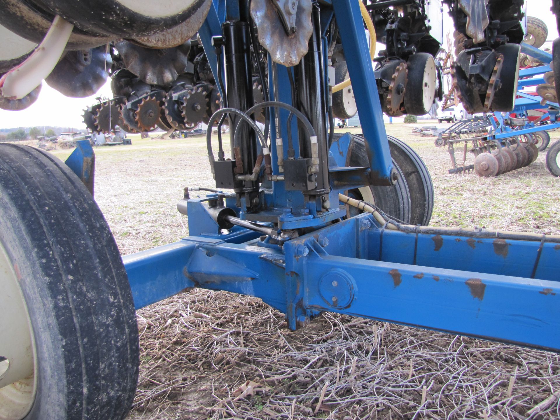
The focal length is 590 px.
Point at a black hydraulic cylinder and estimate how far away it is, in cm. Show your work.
Pixel: (314, 102)
Opposite edges: (314, 6), (319, 189)
Apparent span = sqrt((319 - 314)^2 + (189 - 6)^2) = 183 px
Real span ≈ 73.6 cm
Depth = focal length * real span / apparent span = 590 * 73.6 / 183 = 237.3 cm
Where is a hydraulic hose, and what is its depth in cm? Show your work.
Pixel: (279, 106)
Opposite edges: (245, 113), (308, 120)
Apparent span = sqrt((308 - 245)^2 + (120 - 113)^2) = 63 px
Real span ≈ 24.9 cm
Depth = focal length * real span / apparent span = 590 * 24.9 / 63 = 233.2 cm
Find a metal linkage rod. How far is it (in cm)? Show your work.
Pixel: (252, 226)
Opposite edges: (225, 217), (277, 234)
Apparent span = sqrt((277 - 225)^2 + (234 - 217)^2) = 55 px
Real span ≈ 24.1 cm
Depth = focal length * real span / apparent span = 590 * 24.1 / 55 = 258.5 cm
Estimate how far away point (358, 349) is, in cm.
258.6
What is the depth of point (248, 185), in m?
2.517
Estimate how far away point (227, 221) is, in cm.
274.0
